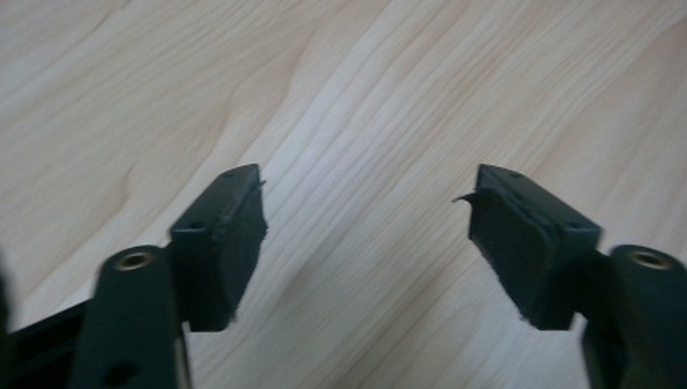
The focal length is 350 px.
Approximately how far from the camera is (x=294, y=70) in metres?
0.172

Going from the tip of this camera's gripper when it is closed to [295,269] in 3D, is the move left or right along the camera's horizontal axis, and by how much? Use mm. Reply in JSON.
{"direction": "left", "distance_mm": 27}

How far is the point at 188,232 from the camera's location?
69 millimetres

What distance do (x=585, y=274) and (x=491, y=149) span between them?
88mm

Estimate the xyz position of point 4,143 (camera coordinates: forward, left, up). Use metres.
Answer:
(0.152, 0.148, 0.022)

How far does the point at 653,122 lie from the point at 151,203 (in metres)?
0.216

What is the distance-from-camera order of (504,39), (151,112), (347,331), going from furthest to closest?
(504,39) → (151,112) → (347,331)

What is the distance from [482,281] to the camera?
0.122 m

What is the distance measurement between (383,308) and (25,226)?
13.9cm

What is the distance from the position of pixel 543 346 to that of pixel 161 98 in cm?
18.4

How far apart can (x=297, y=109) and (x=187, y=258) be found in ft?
0.341

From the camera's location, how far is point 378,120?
0.513 feet

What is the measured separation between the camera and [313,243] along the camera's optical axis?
0.129 m

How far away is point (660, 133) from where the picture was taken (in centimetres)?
15.1

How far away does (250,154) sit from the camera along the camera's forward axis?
0.486 ft

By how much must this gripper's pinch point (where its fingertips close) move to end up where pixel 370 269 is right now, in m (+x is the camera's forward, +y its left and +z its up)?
(0.011, 0.000, -0.019)

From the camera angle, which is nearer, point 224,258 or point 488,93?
point 224,258

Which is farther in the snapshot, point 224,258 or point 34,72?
point 34,72

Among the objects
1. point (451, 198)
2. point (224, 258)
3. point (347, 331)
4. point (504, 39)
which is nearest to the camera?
point (224, 258)

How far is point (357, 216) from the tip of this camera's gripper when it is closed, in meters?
0.021

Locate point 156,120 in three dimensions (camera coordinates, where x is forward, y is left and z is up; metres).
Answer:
(0.157, 0.084, 0.033)

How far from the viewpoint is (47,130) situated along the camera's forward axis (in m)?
0.155

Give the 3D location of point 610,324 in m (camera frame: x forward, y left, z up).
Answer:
(0.061, -0.047, -0.023)

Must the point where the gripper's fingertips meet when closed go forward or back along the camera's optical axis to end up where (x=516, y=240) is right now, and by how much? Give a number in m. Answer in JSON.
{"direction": "back", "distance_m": 0.034}

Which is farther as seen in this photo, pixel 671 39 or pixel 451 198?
pixel 671 39

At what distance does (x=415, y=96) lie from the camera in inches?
6.40

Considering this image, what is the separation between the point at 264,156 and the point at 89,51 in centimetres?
11.8
